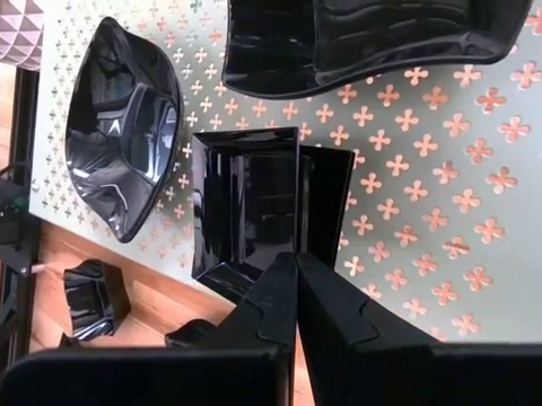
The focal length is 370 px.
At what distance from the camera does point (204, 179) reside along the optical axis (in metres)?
0.132

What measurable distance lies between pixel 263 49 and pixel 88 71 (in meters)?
0.108

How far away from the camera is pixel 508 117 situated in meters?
0.113

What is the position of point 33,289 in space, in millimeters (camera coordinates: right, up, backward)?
(-362, -131, -540)

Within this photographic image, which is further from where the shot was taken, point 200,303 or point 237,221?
point 200,303

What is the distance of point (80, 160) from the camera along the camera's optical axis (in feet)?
0.611

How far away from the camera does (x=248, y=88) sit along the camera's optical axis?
0.396 feet

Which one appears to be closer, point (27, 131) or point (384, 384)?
point (384, 384)

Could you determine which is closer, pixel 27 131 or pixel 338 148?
pixel 338 148

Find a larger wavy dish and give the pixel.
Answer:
(370, 35)

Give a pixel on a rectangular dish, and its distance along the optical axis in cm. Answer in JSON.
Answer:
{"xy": [269, 196], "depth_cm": 13.3}

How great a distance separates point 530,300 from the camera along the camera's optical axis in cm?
11.1

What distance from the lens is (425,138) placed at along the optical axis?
4.95 inches

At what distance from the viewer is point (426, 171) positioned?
0.412 feet

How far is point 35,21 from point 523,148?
1.351 feet

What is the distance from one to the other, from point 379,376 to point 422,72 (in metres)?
0.110

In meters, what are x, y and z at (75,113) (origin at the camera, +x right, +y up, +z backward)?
(-0.102, 0.047, -0.187)

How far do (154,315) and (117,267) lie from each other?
0.253 feet

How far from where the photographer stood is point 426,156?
0.126m
